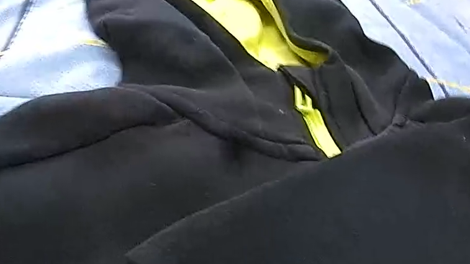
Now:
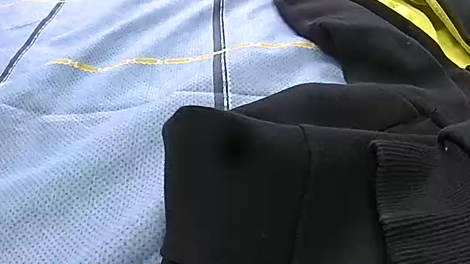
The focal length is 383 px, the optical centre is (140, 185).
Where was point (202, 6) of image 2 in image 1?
[13, 2]
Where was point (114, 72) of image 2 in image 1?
out of view
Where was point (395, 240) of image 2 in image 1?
out of view
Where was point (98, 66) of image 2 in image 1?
out of view
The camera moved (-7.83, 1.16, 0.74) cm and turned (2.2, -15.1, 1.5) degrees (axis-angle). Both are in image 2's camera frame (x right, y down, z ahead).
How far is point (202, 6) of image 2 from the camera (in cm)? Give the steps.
Match in image 1: (13, 2)
Lens distortion: too large to triangulate
Depth by eye ≈ 27.9 cm
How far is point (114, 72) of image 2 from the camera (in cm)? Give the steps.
Match in image 1: out of view, so can't triangulate
Depth by eye ≈ 23.4 cm
